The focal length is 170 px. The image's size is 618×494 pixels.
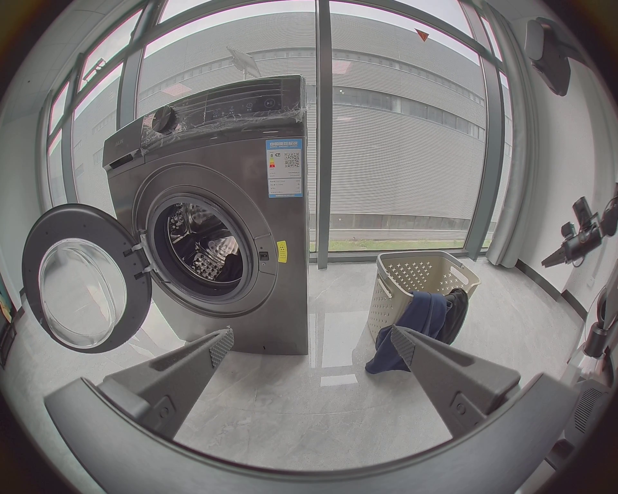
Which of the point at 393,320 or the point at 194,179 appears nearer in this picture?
the point at 194,179

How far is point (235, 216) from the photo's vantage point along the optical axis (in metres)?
0.348

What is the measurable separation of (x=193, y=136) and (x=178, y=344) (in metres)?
0.833

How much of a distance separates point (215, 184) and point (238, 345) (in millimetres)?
584

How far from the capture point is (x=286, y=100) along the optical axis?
23.3 centimetres

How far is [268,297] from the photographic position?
44.1 cm

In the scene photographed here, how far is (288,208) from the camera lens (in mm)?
331

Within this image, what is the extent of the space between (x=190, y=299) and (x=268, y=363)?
383mm

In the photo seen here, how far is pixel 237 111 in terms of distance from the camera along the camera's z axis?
0.237 meters

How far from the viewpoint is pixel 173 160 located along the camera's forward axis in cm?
27.6

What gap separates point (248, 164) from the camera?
290 mm

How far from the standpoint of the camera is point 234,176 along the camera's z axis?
11.84 inches

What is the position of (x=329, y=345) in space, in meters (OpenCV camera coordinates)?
(0.088, 0.422, 0.644)

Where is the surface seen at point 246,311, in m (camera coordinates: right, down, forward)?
(-0.189, 0.201, 0.473)

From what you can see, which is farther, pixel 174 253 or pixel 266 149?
pixel 174 253

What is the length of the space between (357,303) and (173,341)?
0.957 m

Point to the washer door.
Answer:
(80, 277)

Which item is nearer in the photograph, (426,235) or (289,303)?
(289,303)
